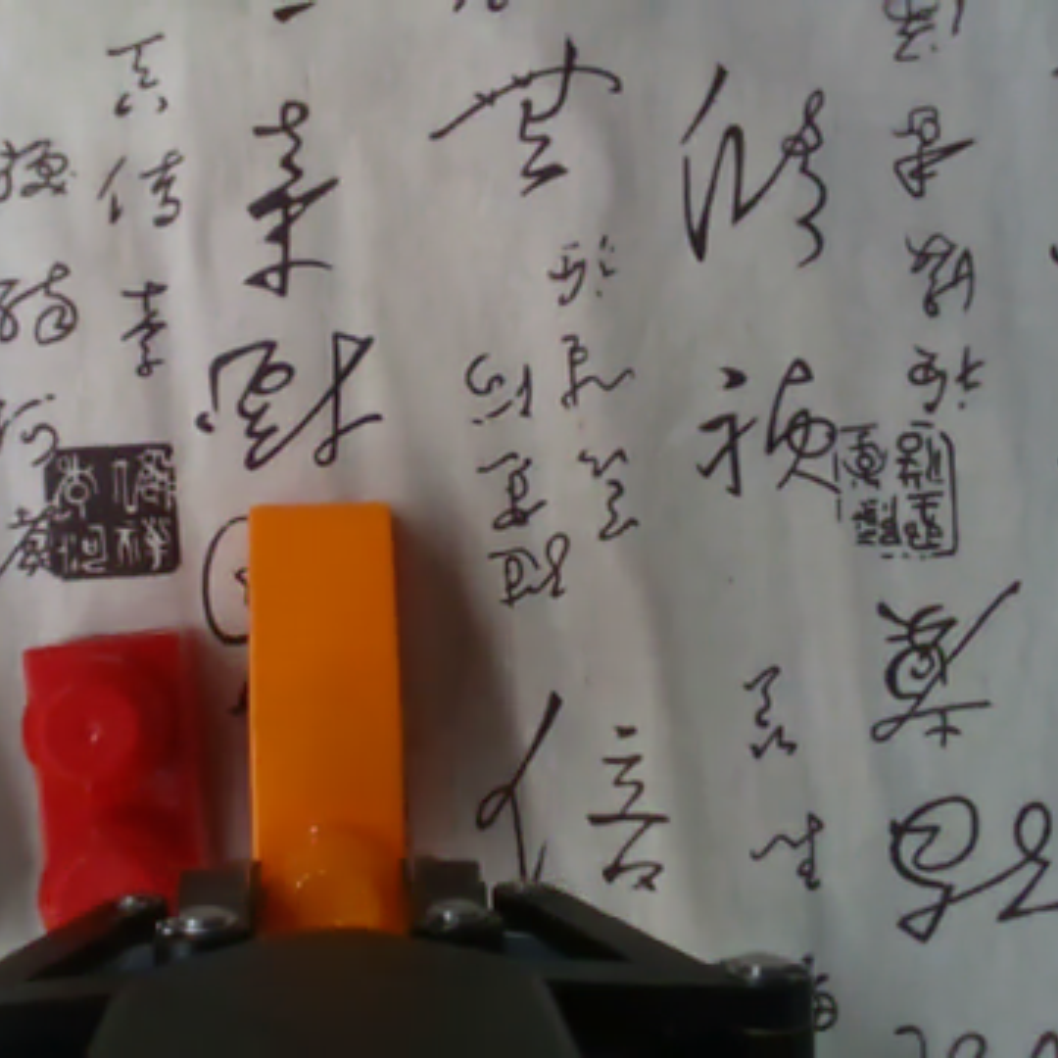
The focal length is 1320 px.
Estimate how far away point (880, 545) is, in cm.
31.1
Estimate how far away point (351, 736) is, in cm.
24.8
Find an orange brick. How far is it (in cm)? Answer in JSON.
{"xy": [321, 571], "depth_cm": 27.8}
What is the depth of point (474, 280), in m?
0.309
